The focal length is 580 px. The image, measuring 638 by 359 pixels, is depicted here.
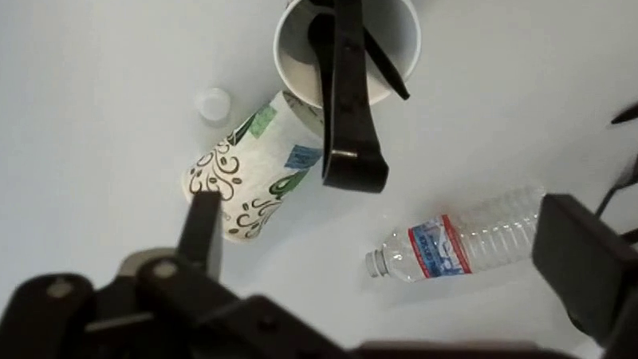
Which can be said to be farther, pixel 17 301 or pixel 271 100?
pixel 271 100

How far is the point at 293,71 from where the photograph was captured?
381 mm

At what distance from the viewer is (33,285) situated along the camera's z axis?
10.4cm

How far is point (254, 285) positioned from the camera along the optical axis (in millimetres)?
661

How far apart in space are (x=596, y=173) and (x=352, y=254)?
0.821ft

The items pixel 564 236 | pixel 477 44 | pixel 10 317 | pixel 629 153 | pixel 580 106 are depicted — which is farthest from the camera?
pixel 629 153

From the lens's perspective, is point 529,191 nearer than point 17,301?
No

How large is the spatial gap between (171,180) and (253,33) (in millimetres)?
176

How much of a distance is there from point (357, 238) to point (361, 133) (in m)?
0.373

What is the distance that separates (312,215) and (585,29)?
0.293 meters

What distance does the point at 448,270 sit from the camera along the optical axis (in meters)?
0.563

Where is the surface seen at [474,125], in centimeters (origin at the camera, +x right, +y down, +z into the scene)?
(13.8, -4.9, 53.8)

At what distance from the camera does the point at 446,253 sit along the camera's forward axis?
0.559 meters

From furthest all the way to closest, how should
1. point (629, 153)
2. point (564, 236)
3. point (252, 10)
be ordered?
point (629, 153)
point (252, 10)
point (564, 236)

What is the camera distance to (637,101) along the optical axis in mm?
535

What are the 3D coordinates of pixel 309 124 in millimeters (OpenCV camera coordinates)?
(-9, -44, 463)

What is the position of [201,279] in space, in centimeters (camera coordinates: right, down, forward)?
(-2.3, 1.9, 11.1)

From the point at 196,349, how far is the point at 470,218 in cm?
52.2

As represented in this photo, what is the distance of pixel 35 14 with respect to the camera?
440 mm

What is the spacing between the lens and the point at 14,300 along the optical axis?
0.328 feet

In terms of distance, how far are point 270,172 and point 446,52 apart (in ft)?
0.574

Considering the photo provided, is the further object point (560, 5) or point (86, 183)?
point (86, 183)

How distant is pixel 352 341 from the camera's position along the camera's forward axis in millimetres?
741
